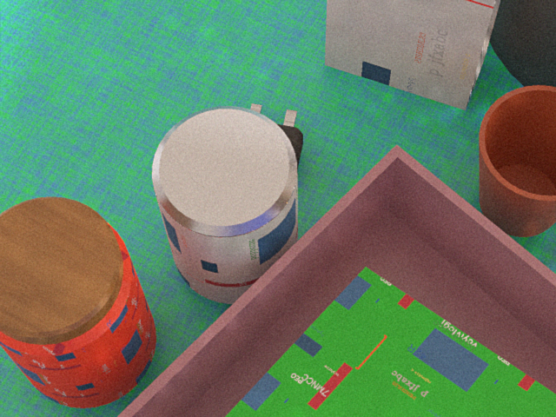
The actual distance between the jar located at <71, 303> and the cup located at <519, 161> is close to 29.8 centimetres.
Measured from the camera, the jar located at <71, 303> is 52.6 centimetres away.
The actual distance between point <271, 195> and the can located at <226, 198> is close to 2.3 centimetres.
